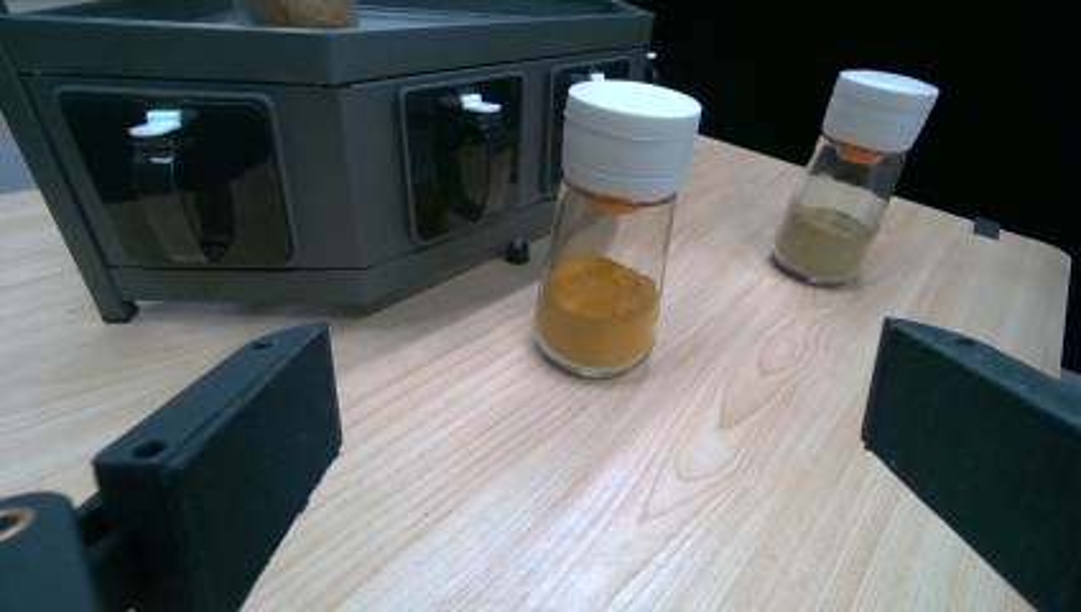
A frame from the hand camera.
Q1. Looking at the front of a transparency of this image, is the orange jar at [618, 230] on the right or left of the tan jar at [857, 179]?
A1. Left.

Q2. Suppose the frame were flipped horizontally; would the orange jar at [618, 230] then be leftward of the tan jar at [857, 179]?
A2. No.

